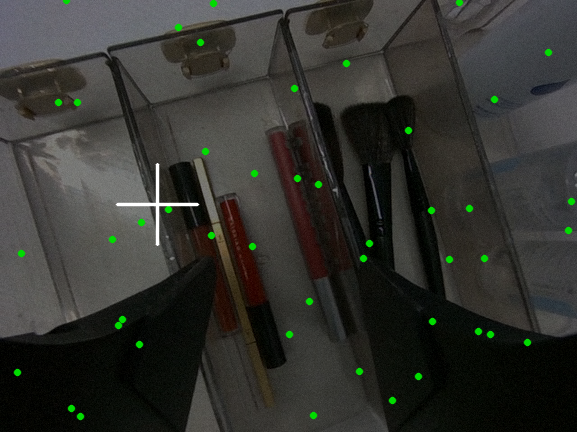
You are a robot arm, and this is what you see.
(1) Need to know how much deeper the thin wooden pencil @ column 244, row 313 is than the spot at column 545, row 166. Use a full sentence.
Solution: The distance from the camera to the thin wooden pencil @ column 244, row 313 exceeds that to the spot at column 545, row 166 by 4.7 cm.
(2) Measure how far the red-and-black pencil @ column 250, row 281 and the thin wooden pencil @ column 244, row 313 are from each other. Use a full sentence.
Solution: The red-and-black pencil @ column 250, row 281 and the thin wooden pencil @ column 244, row 313 are 2.0 cm apart.
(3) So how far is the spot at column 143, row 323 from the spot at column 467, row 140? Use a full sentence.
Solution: In the real scene, the spot at column 143, row 323 and the spot at column 467, row 140 are separated by 17.7 cm, point to point.
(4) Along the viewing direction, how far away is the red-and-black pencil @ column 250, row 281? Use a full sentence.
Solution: The red-and-black pencil @ column 250, row 281 appears at a camera distance of 20.3 cm.
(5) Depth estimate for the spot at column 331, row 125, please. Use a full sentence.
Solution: The image puts the spot at column 331, row 125 at a depth of 20.3 cm.
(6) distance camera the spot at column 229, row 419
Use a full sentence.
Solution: Relative to the camera, the spot at column 229, row 419 sits at a depth of 15.5 cm.
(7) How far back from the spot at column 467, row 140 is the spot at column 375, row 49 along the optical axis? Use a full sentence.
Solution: The depth of the spot at column 375, row 49 exceeds that of the spot at column 467, row 140 by 4.4 cm.
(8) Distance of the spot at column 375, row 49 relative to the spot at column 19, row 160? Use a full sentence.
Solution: distance from the spot at column 19, row 160 to the spot at column 375, row 49 is roughly 22.4 cm
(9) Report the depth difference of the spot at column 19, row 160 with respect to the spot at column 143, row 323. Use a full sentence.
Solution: The offset in depth of the spot at column 19, row 160 relative to the spot at column 143, row 323 is 12.0 cm.
